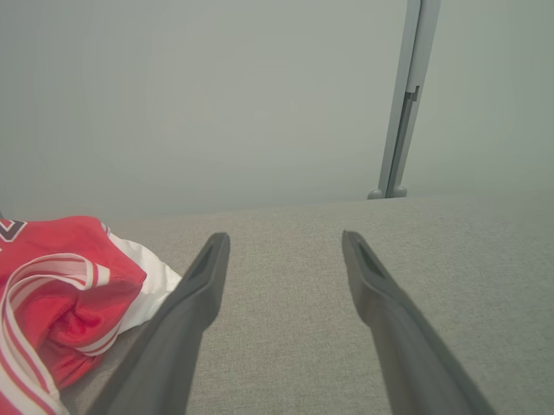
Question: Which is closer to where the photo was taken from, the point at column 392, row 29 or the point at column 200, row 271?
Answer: the point at column 200, row 271

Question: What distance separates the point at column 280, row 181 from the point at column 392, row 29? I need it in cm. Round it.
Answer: 41 centimetres

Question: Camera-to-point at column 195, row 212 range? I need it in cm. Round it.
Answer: 74 centimetres

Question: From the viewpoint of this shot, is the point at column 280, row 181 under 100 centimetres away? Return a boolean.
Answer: true

